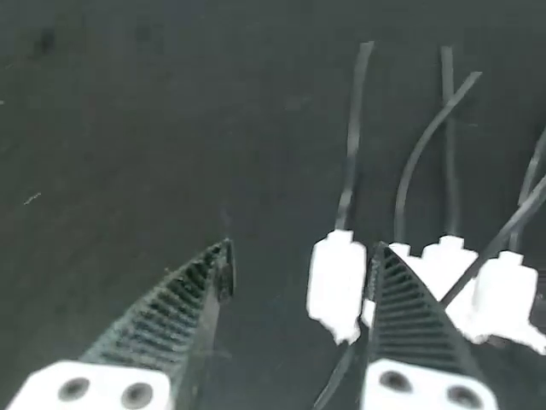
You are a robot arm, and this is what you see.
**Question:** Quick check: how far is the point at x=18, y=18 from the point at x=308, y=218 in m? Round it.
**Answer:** 0.23 m.

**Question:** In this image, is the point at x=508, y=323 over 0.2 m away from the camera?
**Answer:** Yes.

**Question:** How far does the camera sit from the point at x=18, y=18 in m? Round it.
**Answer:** 0.25 m.

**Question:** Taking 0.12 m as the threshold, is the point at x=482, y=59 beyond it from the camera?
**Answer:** Yes.

